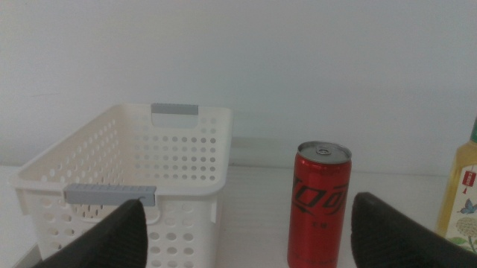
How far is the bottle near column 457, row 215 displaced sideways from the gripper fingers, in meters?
0.249 meters to the right
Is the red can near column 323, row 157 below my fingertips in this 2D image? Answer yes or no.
no
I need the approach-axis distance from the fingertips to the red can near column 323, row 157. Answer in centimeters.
around 18.5 centimeters
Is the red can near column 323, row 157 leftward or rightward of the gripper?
right
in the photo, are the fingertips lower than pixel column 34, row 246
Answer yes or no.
no
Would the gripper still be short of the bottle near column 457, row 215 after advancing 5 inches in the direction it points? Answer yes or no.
yes
